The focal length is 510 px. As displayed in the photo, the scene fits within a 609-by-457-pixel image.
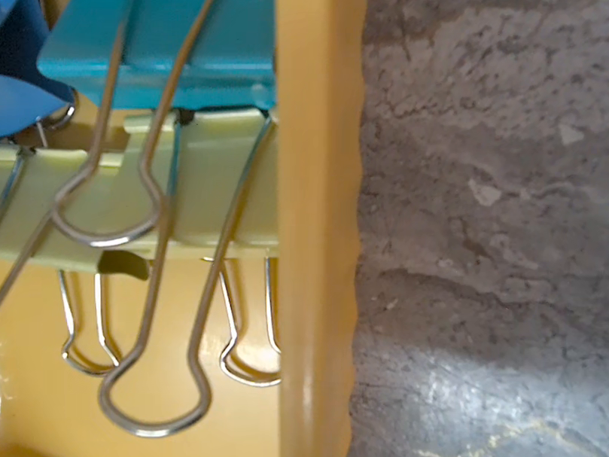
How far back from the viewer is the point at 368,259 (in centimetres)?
12.6

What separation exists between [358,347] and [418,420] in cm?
2.4

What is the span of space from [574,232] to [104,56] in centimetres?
11.0

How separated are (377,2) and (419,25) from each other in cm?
1.0

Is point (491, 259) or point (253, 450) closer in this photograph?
point (491, 259)

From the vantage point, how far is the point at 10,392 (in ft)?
0.598

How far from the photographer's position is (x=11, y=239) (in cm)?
14.3

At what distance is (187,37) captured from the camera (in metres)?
0.112

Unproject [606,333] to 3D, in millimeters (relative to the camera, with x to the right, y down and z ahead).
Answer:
(66, 22, 110)

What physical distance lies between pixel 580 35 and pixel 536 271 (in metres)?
0.046

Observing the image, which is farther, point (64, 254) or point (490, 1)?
point (64, 254)

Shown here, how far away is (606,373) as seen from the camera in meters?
0.112

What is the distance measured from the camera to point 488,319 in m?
0.119

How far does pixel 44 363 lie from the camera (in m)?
0.173

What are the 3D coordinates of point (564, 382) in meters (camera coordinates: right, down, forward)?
(0.060, 0.034, 0.116)

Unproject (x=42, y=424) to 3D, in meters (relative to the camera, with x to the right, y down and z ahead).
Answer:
(-0.096, 0.067, 0.181)

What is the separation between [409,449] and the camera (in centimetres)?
13.3

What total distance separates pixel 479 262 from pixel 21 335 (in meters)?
0.153

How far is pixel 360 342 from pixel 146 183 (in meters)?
0.067

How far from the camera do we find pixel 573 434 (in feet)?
0.384
